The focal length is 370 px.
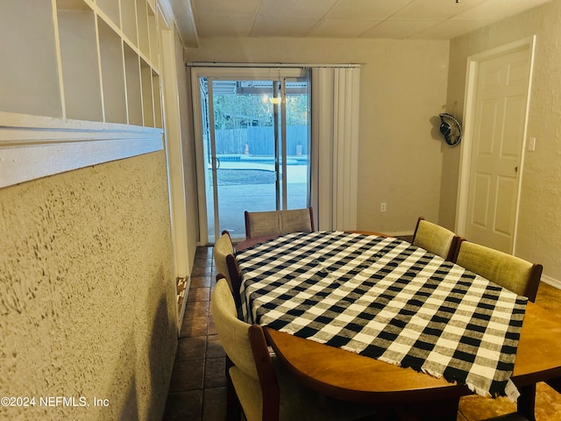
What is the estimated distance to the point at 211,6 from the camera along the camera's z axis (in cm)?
316

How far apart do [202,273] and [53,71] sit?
10.2 feet

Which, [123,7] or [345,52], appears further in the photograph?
[345,52]

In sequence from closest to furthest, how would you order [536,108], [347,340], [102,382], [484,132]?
[102,382], [347,340], [536,108], [484,132]

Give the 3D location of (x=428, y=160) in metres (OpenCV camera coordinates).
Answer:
(1.88, -0.63, 4.74)

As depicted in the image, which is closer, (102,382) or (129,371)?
(102,382)

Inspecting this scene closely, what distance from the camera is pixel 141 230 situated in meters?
1.43

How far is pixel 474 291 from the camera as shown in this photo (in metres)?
1.42

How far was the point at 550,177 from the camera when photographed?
10.6 feet

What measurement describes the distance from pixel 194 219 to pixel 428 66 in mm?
3349

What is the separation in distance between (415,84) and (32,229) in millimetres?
4708

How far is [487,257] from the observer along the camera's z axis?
167 cm

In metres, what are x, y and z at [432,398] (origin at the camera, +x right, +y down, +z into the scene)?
(0.37, 0.46, 0.92)

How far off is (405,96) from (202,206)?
2.82 metres

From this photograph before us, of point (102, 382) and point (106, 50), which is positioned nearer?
point (102, 382)

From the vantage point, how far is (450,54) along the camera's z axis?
4.49 metres

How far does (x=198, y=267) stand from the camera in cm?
382

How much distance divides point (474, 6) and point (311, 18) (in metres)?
1.44

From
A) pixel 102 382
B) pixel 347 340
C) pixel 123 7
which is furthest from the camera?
pixel 123 7

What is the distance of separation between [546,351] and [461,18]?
11.8ft

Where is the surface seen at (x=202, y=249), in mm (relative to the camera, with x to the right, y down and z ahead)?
(-936, 465, 4449)

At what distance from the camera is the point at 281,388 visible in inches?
50.5

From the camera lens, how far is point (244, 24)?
3725 millimetres
